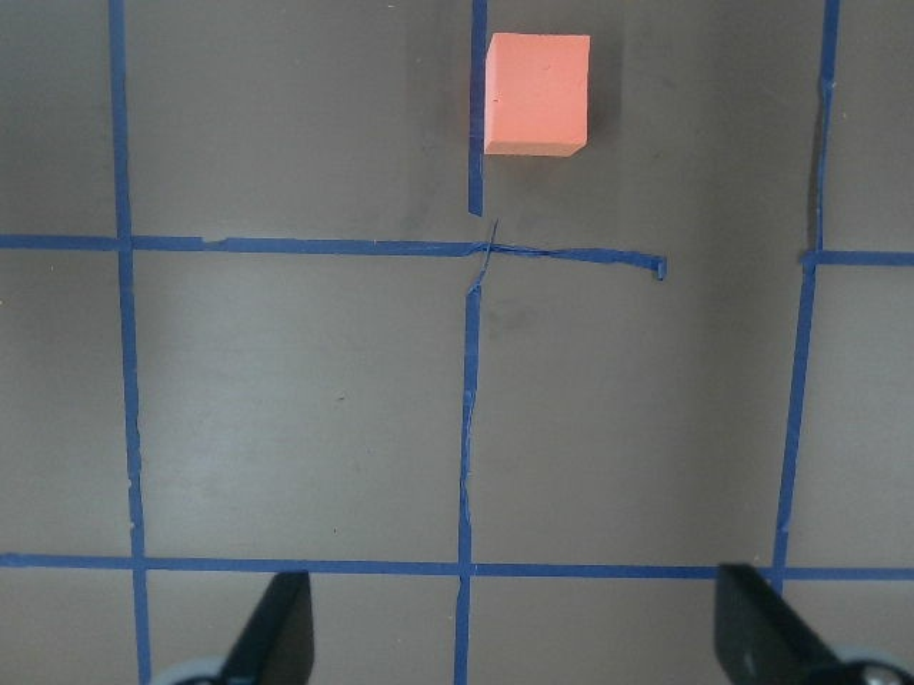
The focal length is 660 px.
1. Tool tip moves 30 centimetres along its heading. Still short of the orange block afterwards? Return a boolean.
false
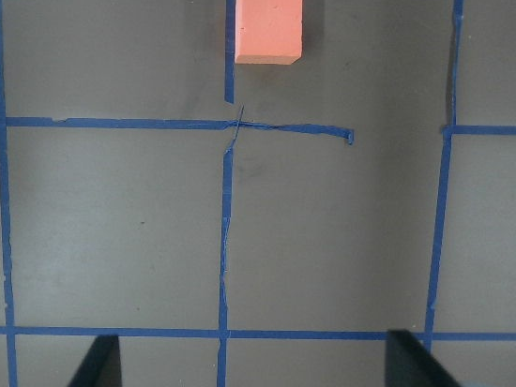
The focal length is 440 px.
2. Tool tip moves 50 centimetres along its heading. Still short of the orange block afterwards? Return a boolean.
false
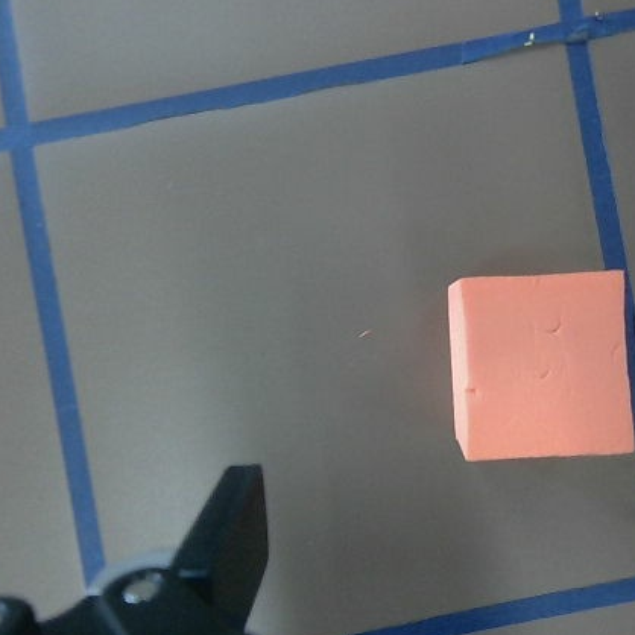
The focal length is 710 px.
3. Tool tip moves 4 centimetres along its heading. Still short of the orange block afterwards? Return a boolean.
true
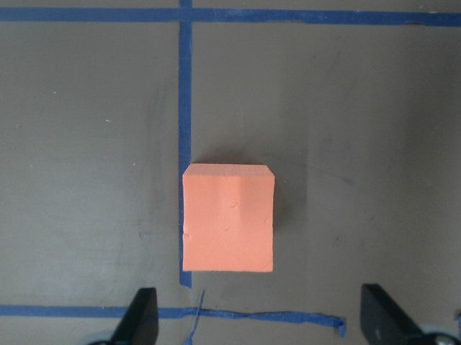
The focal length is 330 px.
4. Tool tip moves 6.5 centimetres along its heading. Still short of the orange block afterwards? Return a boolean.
false
